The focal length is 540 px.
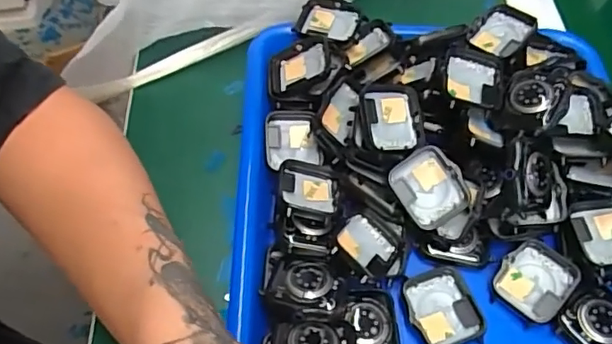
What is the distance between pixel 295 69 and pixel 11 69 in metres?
0.172

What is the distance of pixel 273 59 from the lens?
0.373m

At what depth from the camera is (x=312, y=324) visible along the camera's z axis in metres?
0.278

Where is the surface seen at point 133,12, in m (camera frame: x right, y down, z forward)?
(-0.135, -0.125, 0.423)

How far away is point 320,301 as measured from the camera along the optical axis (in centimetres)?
27.8

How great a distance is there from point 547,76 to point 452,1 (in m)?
0.165

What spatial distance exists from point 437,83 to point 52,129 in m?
0.225

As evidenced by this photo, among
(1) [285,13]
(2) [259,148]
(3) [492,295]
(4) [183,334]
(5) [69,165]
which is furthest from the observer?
(1) [285,13]

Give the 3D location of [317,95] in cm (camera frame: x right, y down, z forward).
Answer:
(0.8, -5.0, 35.3)

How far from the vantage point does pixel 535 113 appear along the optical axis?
1.035 ft

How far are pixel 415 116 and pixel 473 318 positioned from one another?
0.402ft

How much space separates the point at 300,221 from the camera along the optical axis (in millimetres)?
309

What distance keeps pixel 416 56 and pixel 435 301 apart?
162 mm

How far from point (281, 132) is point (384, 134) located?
0.232 feet

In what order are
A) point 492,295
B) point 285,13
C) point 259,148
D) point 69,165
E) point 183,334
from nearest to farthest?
1. point 183,334
2. point 69,165
3. point 492,295
4. point 259,148
5. point 285,13

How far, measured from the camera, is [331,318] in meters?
0.278

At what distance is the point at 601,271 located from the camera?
0.296m

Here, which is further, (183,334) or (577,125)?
(577,125)

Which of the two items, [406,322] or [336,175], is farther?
[336,175]

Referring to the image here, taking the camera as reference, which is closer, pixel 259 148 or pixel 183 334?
pixel 183 334

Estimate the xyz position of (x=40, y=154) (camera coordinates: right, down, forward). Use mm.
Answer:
(-141, -9, 285)

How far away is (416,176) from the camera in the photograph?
0.319 metres

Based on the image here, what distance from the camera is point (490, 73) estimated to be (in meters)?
0.339
